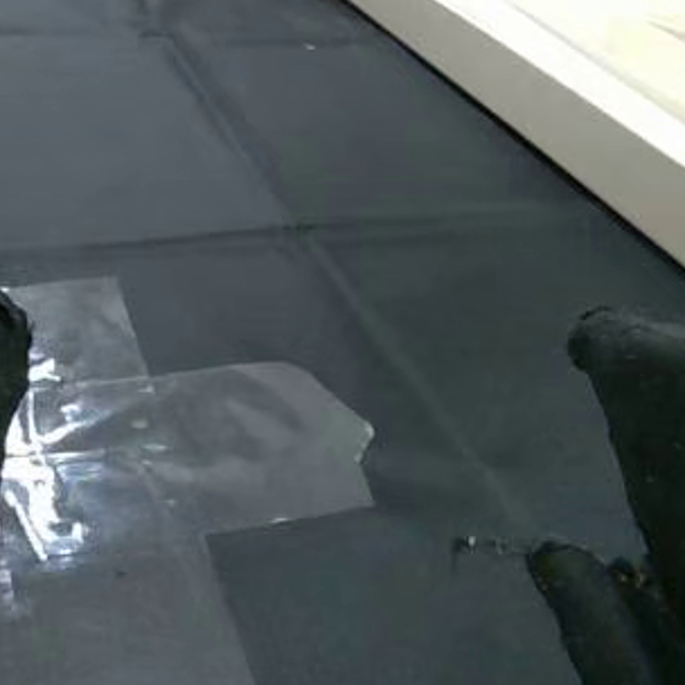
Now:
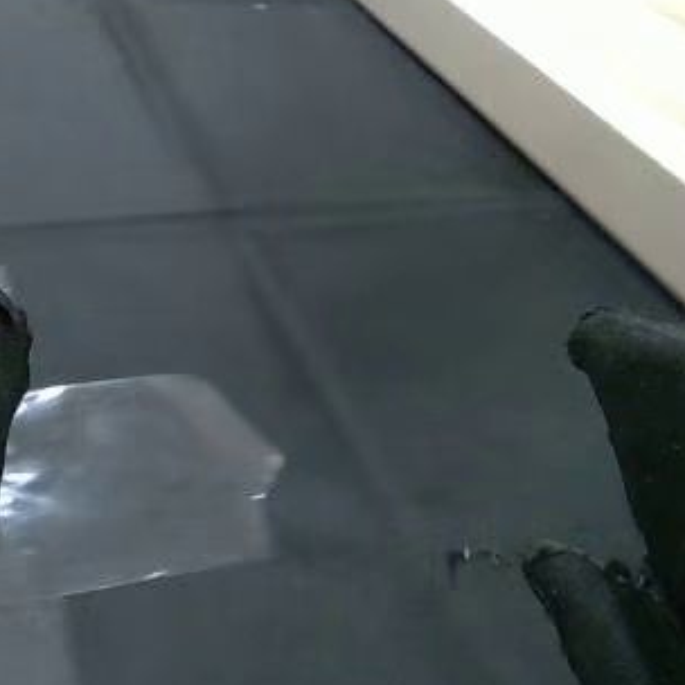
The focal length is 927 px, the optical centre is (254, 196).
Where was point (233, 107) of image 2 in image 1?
[296, 136]
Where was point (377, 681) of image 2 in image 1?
[473, 601]
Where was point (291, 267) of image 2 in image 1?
[364, 272]
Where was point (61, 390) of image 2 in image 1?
[179, 377]
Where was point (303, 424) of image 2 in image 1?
[388, 401]
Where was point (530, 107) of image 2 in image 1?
[567, 127]
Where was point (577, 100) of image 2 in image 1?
[610, 118]
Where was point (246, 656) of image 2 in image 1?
[361, 582]
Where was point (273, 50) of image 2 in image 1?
[326, 85]
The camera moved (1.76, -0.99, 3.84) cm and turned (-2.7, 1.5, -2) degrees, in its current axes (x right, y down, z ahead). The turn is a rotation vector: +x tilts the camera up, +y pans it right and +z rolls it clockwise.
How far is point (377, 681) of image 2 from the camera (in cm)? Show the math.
Same point in image 1: (473, 601)
Lens distortion: small
With the camera's turn undone = (473, 601) rotated by (2.7, -1.5, 2) degrees = (430, 555)
Parallax in y = 555 − 681 = -126 px
Pixels from centre = 555 − 196 = 359 px
Depth = (focal length × move down − pixels from centre × move ahead) ÷ parallax = (927 × (-0.99) − 359 × 3.84) ÷ (-126) = (-917.73 − 1378.56) ÷ (-126) = -2296.29 ÷ (-126) = 18.2 cm
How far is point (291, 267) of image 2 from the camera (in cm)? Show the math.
Same point in image 1: (364, 272)
Lens distortion: small
With the camera's turn undone = (364, 272) rotated by (2.7, -1.5, 2) degrees = (337, 231)
Parallax in x = 337 − 291 = 46 px
Pixels from centre = 337 − 254 = 83 px
Depth = (focal length × move right − pixels from centre × move ahead) ÷ parallax = (927 × 1.76 − 83 × 3.84) ÷ 46 = (1631.52 − 318.72) ÷ 46 = 1312.8 ÷ 46 = 28.5 cm
